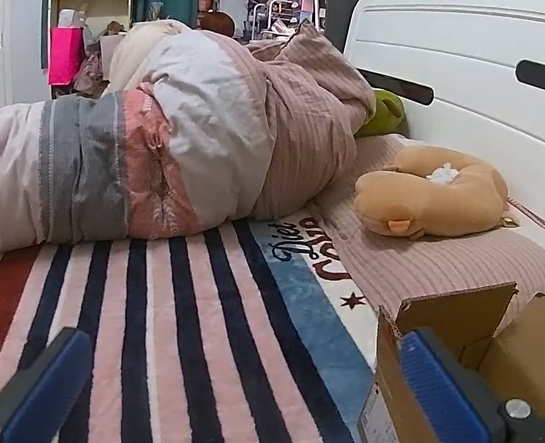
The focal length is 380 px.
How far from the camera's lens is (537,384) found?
10.07 inches

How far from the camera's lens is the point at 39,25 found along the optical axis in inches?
86.99

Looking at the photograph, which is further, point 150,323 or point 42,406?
point 150,323

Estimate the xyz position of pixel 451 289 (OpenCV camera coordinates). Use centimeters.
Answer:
(23.6, 8.9, 44.7)

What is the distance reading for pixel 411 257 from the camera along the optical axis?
53.5 centimetres

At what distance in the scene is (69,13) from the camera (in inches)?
79.74

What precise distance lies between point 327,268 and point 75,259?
1.423 ft

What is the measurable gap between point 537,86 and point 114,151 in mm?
869

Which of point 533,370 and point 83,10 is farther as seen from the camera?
point 83,10

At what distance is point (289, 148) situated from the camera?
65.0cm

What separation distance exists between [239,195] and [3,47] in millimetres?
2887

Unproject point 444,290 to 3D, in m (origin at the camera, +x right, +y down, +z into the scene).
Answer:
(0.226, 0.090, 0.450)

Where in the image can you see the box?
(416, 419)

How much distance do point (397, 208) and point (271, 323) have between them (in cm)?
25.6

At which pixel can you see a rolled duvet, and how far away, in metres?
(78, 169), 0.543 metres

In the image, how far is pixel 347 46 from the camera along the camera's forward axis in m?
1.426

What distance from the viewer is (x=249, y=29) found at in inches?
96.74

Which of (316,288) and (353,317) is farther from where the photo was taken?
(316,288)

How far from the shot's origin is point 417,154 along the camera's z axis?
747mm
